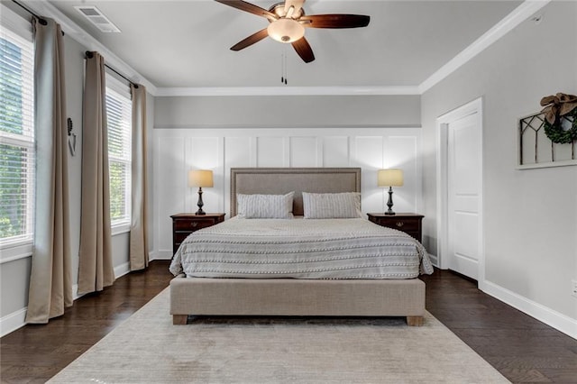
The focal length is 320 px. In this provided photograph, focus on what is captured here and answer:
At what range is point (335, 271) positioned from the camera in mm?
2488

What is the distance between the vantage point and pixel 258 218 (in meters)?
4.07

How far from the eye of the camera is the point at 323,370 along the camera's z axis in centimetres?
189

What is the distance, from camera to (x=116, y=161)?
13.1ft

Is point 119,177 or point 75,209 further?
point 119,177

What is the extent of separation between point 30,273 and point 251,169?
287 centimetres

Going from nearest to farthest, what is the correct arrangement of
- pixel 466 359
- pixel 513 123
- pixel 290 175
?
pixel 466 359 → pixel 513 123 → pixel 290 175

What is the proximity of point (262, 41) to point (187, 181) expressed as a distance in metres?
2.47

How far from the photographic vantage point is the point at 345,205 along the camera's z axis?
416 cm

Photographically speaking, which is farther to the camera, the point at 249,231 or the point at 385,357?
the point at 249,231

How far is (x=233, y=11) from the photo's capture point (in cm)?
281

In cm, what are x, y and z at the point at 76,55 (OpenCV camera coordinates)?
(-212, -136, 320)

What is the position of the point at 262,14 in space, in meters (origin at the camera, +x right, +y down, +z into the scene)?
(-0.19, -1.31, 2.38)

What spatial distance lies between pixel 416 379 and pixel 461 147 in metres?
3.15

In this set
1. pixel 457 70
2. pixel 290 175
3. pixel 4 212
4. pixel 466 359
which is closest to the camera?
pixel 466 359

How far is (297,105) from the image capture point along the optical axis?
491 centimetres

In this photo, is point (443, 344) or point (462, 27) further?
point (462, 27)

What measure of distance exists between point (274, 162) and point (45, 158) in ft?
9.48

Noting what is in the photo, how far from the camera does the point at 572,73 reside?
7.72 ft

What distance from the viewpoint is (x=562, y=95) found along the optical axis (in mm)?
2330

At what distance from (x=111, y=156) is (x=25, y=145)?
1.35 metres

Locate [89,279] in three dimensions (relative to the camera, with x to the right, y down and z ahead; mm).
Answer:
(-1987, 879, 3203)

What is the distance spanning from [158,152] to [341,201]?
290 centimetres
